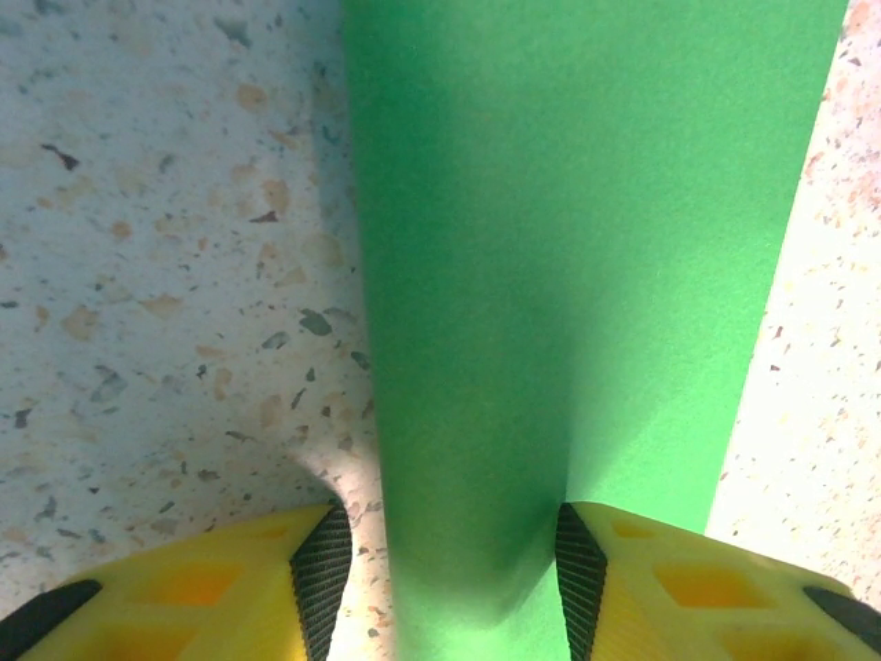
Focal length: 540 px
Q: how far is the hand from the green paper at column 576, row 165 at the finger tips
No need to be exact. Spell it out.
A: Sixty-three millimetres
